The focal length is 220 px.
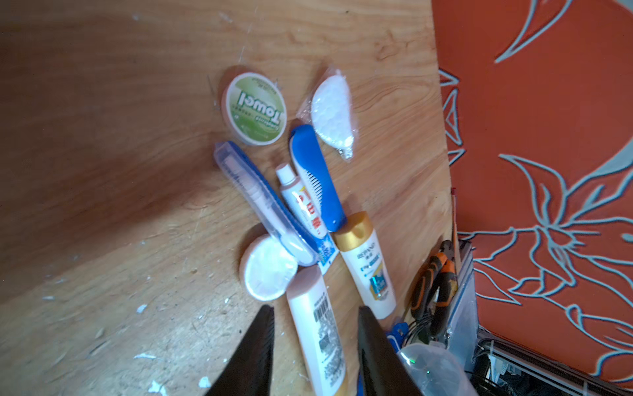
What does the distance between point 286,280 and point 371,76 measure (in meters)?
0.22

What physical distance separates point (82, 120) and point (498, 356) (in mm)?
882

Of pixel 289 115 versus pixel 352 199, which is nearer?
pixel 289 115

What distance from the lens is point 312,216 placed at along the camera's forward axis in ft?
0.61

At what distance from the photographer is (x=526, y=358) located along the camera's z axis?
543 millimetres

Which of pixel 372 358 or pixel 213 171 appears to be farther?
pixel 213 171

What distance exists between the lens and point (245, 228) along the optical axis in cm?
16.3

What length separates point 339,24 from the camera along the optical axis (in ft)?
0.72

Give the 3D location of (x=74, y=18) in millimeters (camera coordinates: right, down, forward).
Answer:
(-114, -75, 103)

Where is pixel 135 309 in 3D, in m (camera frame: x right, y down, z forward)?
(-0.101, 0.060, 0.121)

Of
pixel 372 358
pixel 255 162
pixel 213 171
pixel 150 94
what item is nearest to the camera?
pixel 372 358

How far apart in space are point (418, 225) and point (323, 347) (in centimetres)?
23.4

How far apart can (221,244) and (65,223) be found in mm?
73

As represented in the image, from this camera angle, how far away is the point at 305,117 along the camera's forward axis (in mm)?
196

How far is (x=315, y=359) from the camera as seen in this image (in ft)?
0.58

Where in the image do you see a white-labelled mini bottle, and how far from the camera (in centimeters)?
(319,339), 17.7 centimeters

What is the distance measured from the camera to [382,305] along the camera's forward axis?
0.24m

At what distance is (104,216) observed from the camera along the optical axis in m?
0.11
